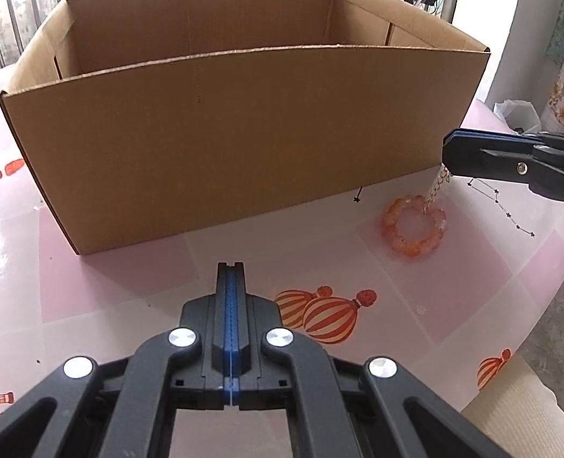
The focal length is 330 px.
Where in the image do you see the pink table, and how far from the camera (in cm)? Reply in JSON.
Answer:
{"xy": [121, 280], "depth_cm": 17.0}

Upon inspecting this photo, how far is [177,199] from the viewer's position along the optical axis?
16.7cm

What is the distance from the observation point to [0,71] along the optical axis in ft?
1.01

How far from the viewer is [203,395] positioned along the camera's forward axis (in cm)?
6.7

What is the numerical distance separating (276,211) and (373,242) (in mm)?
67

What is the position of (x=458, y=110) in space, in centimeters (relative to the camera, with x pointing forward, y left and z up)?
(21.4, -13.7, 8.4)

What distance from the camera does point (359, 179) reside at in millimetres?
227

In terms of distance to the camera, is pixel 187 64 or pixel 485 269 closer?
pixel 187 64

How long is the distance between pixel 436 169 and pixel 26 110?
0.958 feet

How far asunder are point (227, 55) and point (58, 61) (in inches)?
6.01

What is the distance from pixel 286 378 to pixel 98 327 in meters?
0.13

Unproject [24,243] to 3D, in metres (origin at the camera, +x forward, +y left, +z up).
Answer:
(0.171, 0.169, -0.014)

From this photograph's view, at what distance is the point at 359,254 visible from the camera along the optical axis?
0.662ft

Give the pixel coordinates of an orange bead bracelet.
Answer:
(415, 227)

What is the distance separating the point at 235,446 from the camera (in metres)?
0.13

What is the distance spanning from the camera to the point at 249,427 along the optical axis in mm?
133

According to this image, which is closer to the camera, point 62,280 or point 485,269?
point 62,280

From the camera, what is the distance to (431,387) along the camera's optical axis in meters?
0.15

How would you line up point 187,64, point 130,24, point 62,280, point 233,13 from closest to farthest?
1. point 187,64
2. point 62,280
3. point 130,24
4. point 233,13

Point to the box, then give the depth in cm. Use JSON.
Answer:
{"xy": [228, 140], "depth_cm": 15.0}
